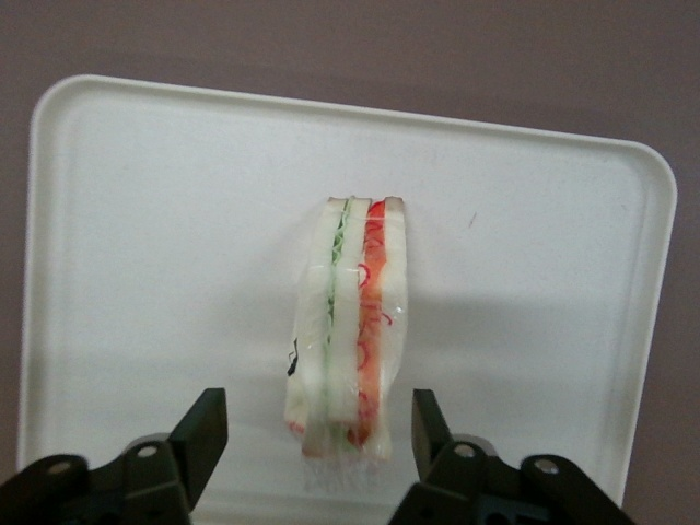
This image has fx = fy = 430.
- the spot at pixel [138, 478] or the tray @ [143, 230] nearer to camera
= spot at pixel [138, 478]
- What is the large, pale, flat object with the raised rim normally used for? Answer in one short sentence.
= It is normally used for holding or carrying things.
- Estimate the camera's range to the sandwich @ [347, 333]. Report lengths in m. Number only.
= 0.178
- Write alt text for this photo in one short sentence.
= A wrapped sandwich with green and red fillings lies on a white tray in front of two black gripper fingers.
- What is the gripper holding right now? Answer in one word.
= Nothing
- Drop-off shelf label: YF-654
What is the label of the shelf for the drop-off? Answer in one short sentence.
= The drop-off shelf label is YF-654.
